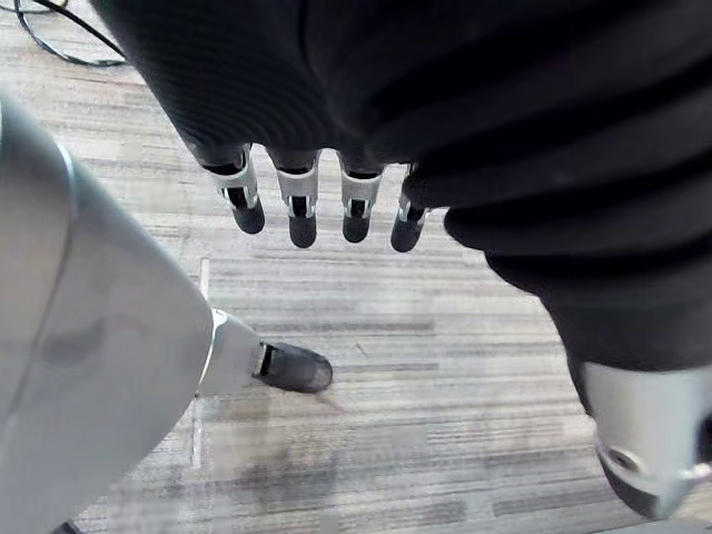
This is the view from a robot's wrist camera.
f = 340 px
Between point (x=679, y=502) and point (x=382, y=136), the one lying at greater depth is point (x=679, y=502).
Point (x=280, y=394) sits 21.9 inches from the camera.
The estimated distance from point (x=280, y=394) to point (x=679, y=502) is 20.3 inches.
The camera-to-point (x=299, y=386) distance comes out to 20.0 inches.
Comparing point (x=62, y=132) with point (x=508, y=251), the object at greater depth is point (x=62, y=132).
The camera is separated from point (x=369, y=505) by 21.4 inches.
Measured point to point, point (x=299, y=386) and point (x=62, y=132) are 23.7 inches apart.
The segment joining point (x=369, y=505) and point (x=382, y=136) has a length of 24.3 inches.
